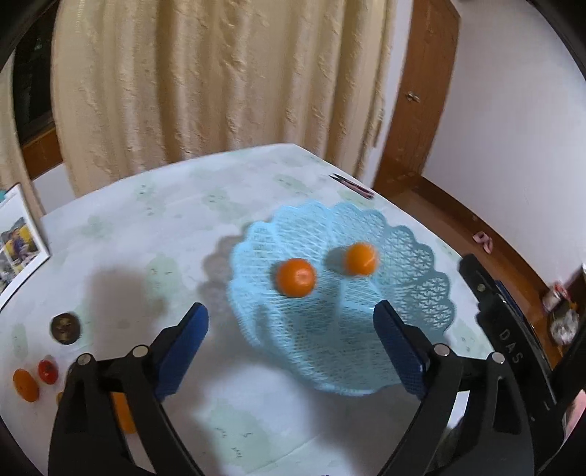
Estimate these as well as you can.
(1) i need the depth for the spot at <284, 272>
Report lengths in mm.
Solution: The camera is 217 mm from the spot at <284, 272>.
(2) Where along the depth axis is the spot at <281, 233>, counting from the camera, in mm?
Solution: The camera is 248 mm from the spot at <281, 233>.
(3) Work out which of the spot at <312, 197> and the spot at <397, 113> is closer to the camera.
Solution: The spot at <312, 197> is closer.
